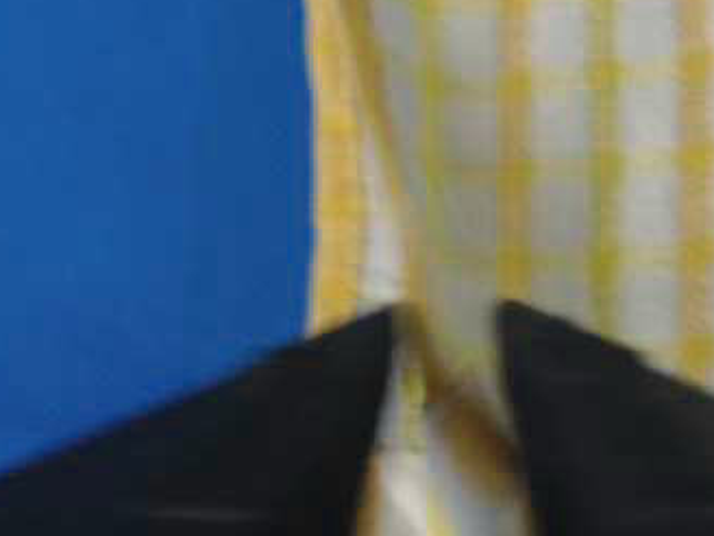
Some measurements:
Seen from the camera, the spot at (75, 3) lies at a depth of 22 cm.
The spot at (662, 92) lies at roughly 18 cm from the camera.
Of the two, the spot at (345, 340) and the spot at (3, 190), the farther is the spot at (3, 190).
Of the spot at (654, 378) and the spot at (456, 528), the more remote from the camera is the spot at (456, 528).
